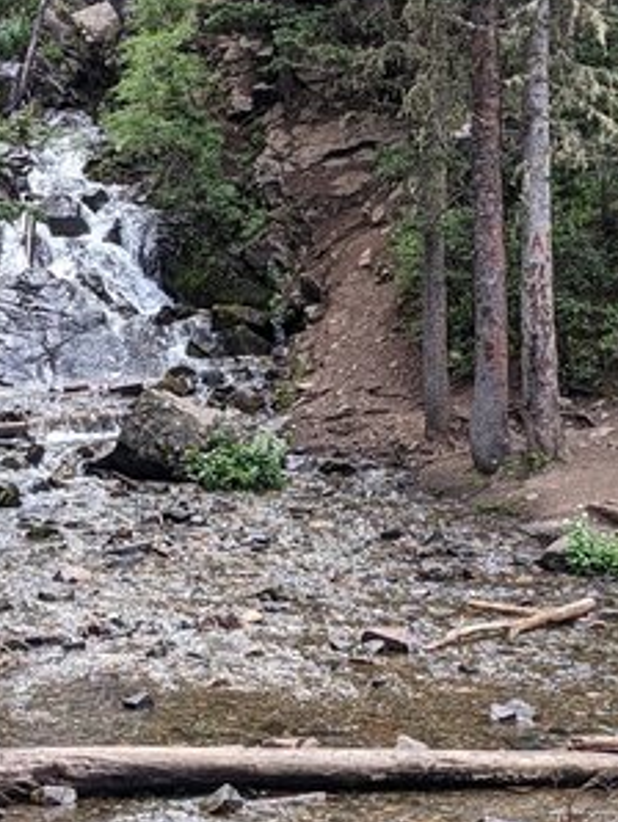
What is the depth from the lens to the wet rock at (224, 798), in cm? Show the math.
Edge pixels: (201, 800), (244, 800)
Physical span parallel to the image plane ≈ 25.4 cm
Apparent span = 244 − 201 = 43 px
Focal length ≈ 1430 px
Distance from the camera = focal length × physical span / apparent span = 1430 × 25.4 / 43 = 844.7 cm
